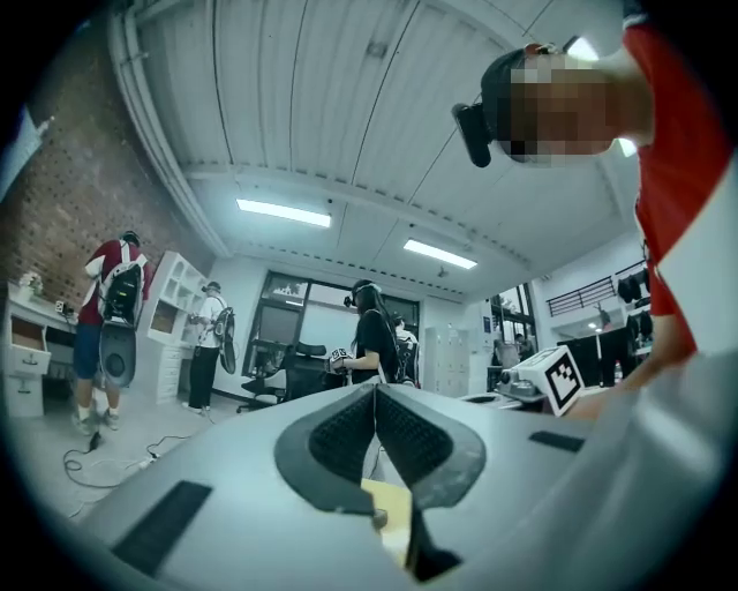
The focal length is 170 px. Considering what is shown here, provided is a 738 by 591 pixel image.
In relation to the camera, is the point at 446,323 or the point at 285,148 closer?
the point at 285,148

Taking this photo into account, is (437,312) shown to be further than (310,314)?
Yes

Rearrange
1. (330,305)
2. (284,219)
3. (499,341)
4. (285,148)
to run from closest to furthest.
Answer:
(285,148) → (284,219) → (330,305) → (499,341)

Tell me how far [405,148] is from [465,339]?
150.07 inches

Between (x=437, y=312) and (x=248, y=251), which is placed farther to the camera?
(x=437, y=312)

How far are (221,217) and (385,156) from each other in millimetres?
2931

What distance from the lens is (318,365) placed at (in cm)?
193.4

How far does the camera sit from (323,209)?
2.278 meters

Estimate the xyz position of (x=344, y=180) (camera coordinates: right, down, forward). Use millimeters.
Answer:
(-306, -1358, 1817)

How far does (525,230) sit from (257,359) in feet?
16.743

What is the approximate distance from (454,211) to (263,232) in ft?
10.431

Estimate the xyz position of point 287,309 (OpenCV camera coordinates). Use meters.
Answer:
(-1.708, 0.288, 3.400)

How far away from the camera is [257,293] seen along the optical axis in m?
3.113

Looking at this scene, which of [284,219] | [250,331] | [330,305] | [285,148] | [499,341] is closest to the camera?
[285,148]

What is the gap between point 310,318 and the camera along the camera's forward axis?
3.502 m

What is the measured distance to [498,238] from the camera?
231.2 centimetres

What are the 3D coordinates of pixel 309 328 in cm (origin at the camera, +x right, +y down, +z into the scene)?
(-124.1, 66.3, 342.4)

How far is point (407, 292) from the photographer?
13.457 ft

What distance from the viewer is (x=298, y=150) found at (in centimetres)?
145.3

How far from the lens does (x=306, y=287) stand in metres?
3.674

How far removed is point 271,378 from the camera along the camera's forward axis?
1948 millimetres

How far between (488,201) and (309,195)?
7.514ft

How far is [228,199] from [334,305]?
278.7cm
